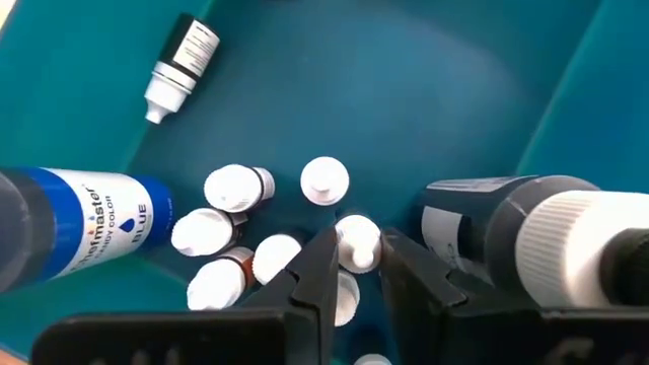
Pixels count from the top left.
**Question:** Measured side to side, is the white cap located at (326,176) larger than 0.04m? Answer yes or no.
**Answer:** no

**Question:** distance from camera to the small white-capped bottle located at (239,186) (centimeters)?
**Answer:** Roughly 11.4cm from the viewpoint.

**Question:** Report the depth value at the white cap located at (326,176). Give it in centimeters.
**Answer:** It's roughly 11.7cm from the lens.

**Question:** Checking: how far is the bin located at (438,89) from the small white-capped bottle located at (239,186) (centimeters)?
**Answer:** Around 10.3cm.

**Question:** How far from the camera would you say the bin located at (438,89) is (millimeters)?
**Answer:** It's 155mm away.

